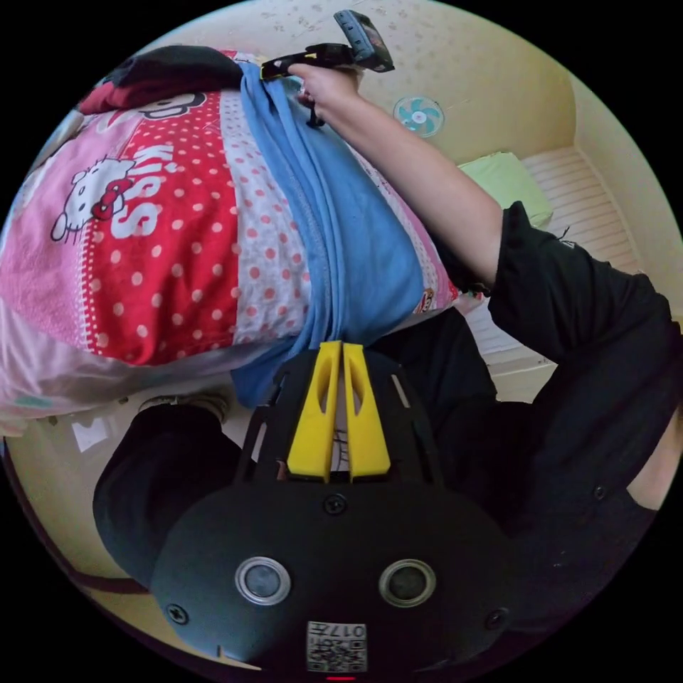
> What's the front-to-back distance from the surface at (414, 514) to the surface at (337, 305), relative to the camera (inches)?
7.1
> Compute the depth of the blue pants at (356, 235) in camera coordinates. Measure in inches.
9.1
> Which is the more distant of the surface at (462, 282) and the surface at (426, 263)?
surface at (462, 282)
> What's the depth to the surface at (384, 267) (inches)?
10.9
